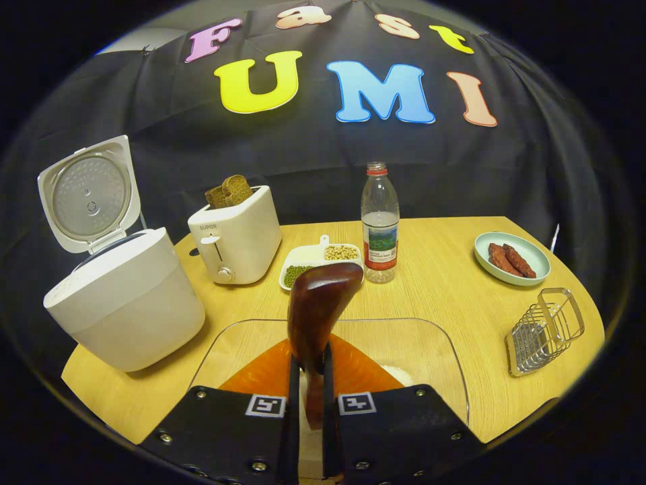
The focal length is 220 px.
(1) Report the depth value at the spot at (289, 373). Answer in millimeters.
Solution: 88 mm
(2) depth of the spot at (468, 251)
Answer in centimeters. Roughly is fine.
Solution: 42 cm
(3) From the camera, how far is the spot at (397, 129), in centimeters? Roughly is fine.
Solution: 59 cm
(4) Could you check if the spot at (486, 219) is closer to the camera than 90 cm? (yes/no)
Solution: yes
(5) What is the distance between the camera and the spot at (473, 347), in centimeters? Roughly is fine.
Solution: 21 cm
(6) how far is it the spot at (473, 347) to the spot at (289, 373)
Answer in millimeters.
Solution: 274 mm
